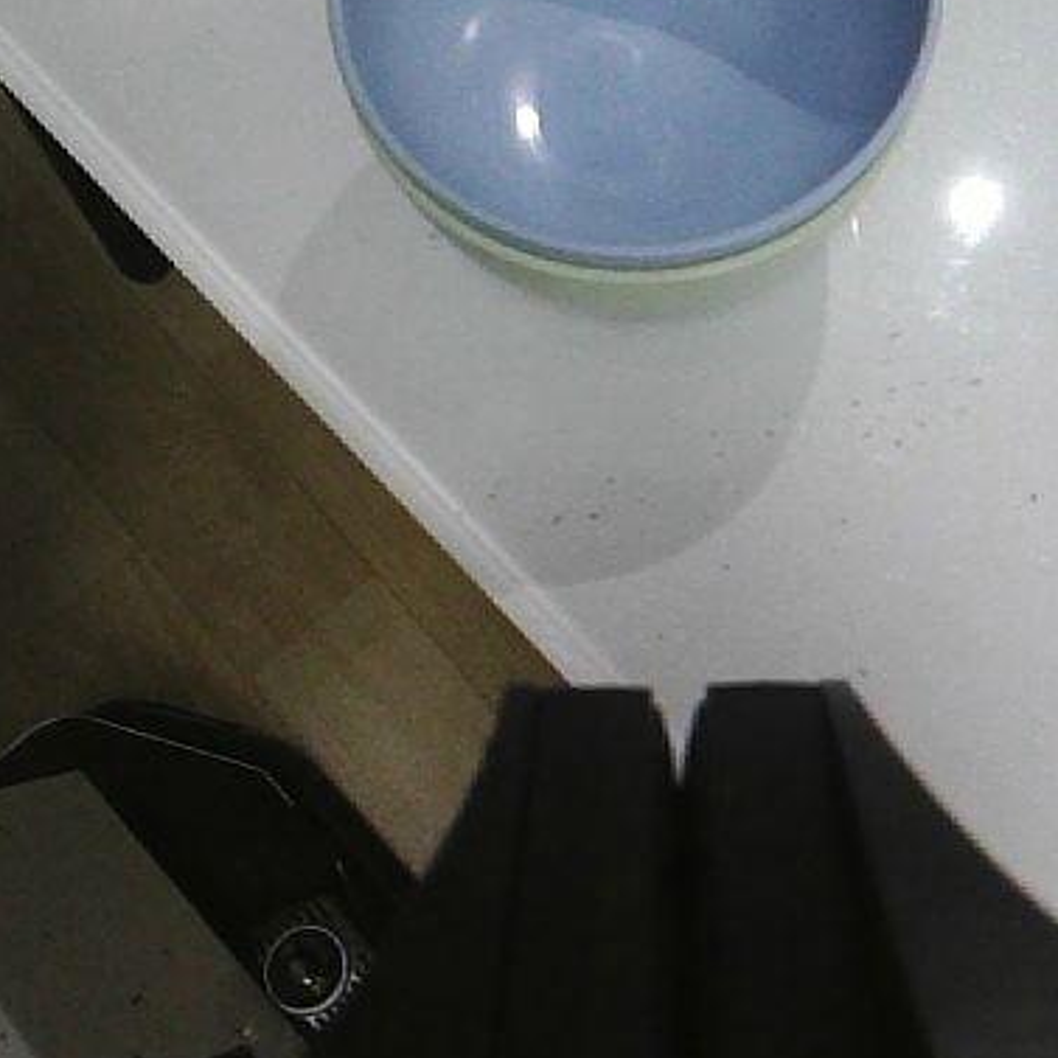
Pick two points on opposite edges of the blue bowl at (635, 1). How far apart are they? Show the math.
Actual size ≈ 13.0 cm
Opposite edges: (332, 22), (933, 22)
Size in the image = 933 - 332 = 601 px
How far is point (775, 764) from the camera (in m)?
0.101
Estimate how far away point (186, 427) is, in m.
1.238
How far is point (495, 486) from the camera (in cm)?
33.5
